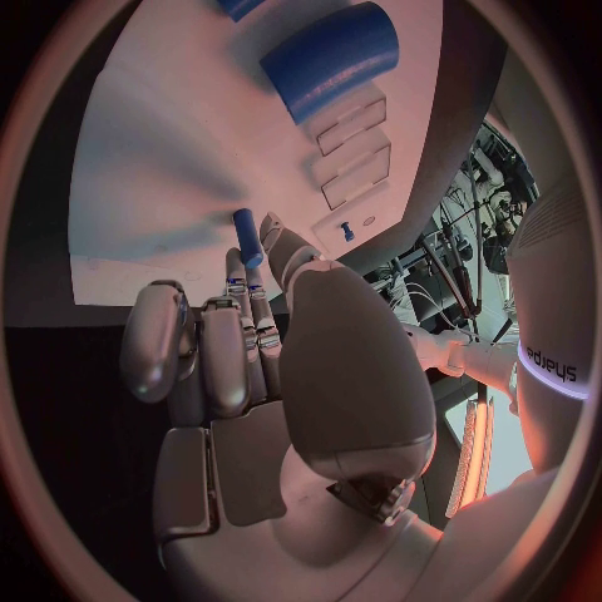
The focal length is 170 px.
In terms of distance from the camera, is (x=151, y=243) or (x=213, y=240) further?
(x=213, y=240)

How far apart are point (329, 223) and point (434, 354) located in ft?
1.323

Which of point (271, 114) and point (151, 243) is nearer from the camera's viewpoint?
point (271, 114)

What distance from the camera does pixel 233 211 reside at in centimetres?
13.6

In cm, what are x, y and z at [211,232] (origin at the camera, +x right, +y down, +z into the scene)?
(-8.0, -5.2, 14.4)

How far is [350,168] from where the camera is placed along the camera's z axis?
120mm

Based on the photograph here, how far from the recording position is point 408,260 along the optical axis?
112.6 centimetres

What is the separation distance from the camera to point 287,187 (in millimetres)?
138

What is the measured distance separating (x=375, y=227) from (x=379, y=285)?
4.508 feet

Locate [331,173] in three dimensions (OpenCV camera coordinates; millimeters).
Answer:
(29, -81, 119)

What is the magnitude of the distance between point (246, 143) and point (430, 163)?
24.6cm

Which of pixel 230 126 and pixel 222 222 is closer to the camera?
pixel 230 126

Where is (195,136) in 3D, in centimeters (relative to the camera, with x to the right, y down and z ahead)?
(-5.8, -7.6, 7.0)

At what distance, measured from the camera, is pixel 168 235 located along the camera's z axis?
0.119m

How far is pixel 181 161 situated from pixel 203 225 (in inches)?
2.29

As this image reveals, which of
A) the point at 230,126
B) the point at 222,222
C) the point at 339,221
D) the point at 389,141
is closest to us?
the point at 230,126

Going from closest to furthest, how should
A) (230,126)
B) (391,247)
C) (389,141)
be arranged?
(230,126)
(389,141)
(391,247)

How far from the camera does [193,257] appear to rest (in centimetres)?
16.1

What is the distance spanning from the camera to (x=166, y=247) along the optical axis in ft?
0.421

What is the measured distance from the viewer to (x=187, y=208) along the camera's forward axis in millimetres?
109

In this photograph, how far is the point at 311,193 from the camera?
0.156 m

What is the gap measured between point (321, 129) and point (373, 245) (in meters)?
0.319

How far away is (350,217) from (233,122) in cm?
17.9
